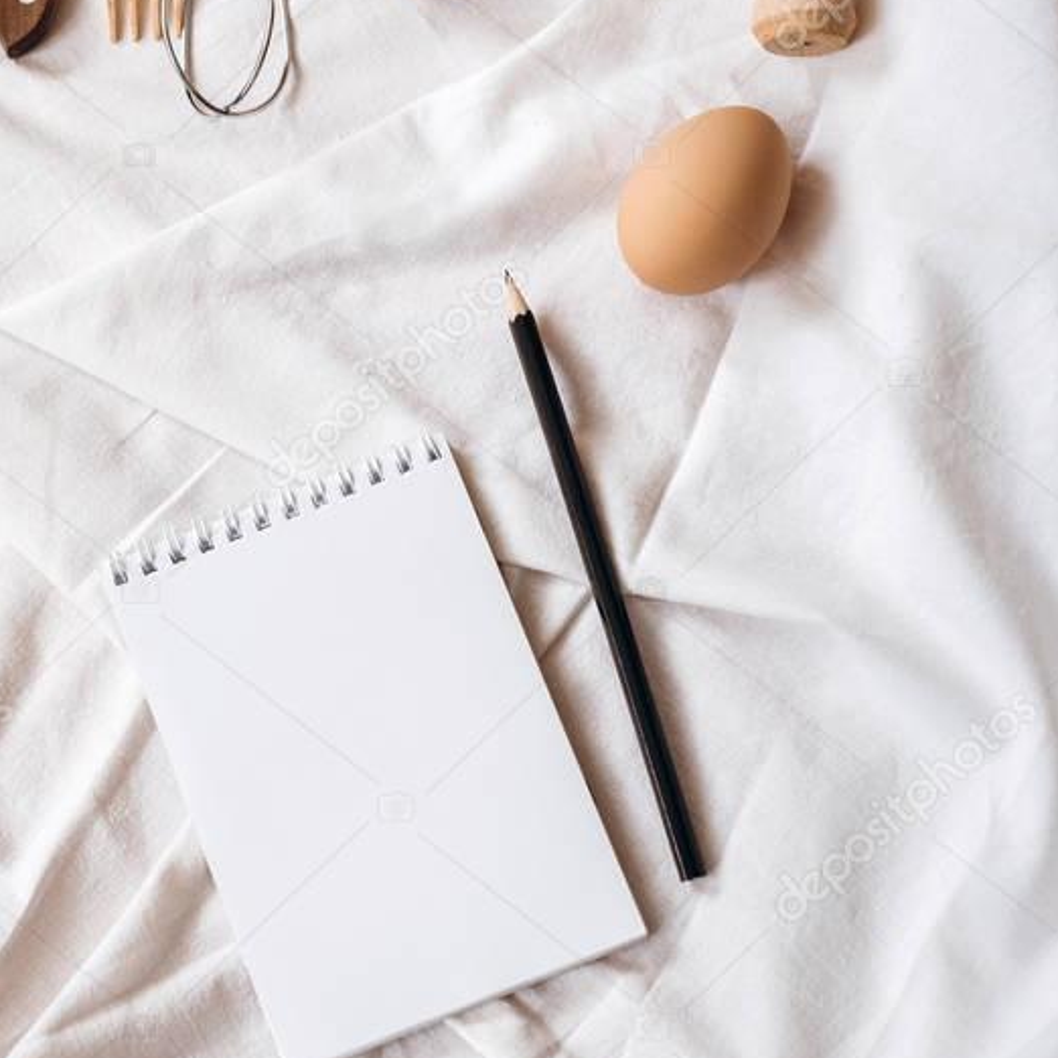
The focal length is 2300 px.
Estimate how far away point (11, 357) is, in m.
0.67
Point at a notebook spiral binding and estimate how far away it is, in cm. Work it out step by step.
Pixel: (274, 511)
Edges: (110, 568), (444, 444)
Size in the image = √((444 − 110)² + (568 − 444)²) = 356 px
Actual size ≈ 10.1 cm
Depth = focal length × actual size ÷ size in the image = 2300 × 10.1 ÷ 356 = 65.3 cm
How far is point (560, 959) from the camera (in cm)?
61.9
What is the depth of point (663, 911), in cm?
62.4
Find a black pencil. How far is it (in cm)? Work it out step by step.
Pixel: (602, 584)
Edges: (507, 272), (694, 874)
Size in the image = √((694 − 507)² + (874 − 272)²) = 630 px
Actual size ≈ 17.3 cm
Depth = focal length × actual size ÷ size in the image = 2300 × 17.3 ÷ 630 = 63.2 cm
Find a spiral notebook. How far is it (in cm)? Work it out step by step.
Pixel: (367, 754)
Edges: (268, 501), (469, 1004)
Size in the image = √((469 − 268)² + (1004 − 501)²) = 542 px
Actual size ≈ 14.9 cm
Depth = focal length × actual size ÷ size in the image = 2300 × 14.9 ÷ 542 = 63.2 cm
